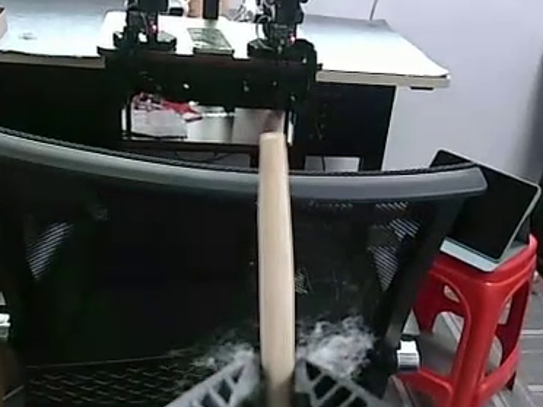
Does the red stool at x=482, y=315 appear closer to the camera than the surface at x=521, y=12 in this picture?
A: Yes
B: No
Answer: A
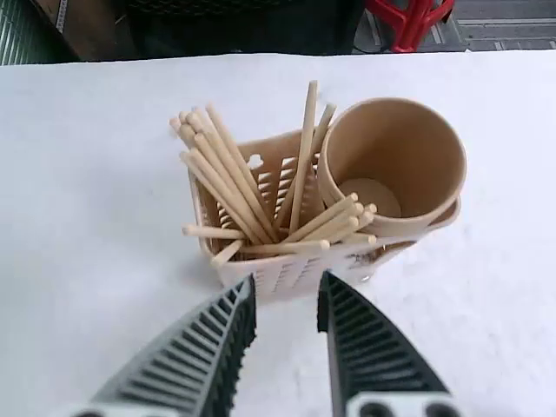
Does the perforated basket at x=287, y=274 appear closer to the camera than the surface at x=506, y=122 in this picture?
A: Yes
B: No
Answer: A
